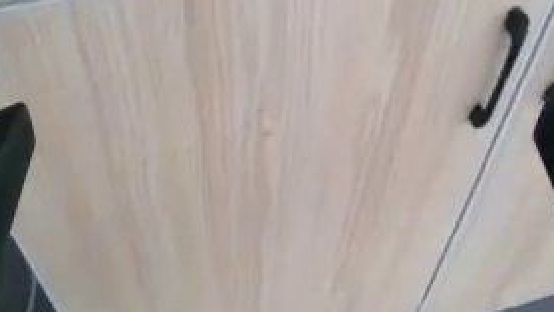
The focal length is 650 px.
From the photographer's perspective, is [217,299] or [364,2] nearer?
[364,2]

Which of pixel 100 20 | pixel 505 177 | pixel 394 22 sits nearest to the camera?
pixel 100 20

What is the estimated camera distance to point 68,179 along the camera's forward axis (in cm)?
47.8

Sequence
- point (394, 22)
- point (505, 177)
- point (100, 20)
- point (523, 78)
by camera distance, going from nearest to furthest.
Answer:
point (100, 20), point (394, 22), point (523, 78), point (505, 177)

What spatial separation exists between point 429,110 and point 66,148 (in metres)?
0.308

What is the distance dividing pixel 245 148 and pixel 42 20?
20.7 centimetres

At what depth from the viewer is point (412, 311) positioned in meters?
0.997

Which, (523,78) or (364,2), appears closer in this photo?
(364,2)

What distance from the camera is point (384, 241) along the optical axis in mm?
757

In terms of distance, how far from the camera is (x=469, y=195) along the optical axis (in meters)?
0.737

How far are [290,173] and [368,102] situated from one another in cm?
9.6

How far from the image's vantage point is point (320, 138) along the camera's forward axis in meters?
0.548

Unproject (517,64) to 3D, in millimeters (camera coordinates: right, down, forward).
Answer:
(203, -78, 563)

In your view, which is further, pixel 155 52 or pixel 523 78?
pixel 523 78

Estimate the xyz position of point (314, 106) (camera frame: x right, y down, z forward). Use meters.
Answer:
(0.029, -0.039, 0.510)

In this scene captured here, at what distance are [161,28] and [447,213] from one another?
0.470 meters

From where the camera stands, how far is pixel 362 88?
51.3cm

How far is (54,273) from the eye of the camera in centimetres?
58.0

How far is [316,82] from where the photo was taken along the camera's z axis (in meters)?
0.489

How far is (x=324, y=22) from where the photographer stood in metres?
0.441

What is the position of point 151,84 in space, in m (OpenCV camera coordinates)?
(-0.083, -0.047, 0.429)

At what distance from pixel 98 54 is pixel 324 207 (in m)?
0.318

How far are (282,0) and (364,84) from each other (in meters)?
0.126
